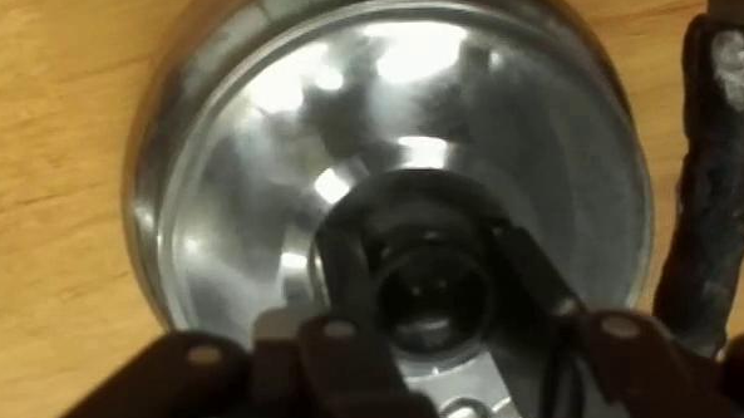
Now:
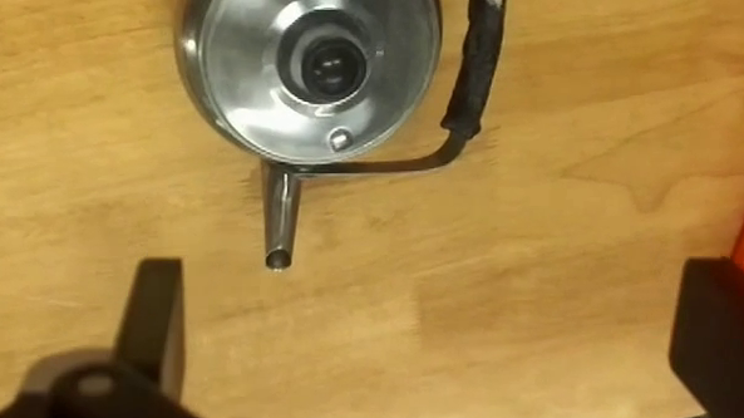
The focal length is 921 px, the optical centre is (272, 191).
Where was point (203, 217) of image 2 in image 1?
out of view
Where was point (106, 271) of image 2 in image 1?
out of view
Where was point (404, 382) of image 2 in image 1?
out of view
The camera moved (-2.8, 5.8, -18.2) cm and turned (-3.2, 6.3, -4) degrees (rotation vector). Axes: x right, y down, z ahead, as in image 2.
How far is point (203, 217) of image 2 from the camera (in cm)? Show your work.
Match in image 1: out of view, so can't triangulate
Depth ≈ 47.0 cm
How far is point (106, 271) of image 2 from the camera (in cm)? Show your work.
Match in image 1: out of view, so can't triangulate
Depth ≈ 47.5 cm
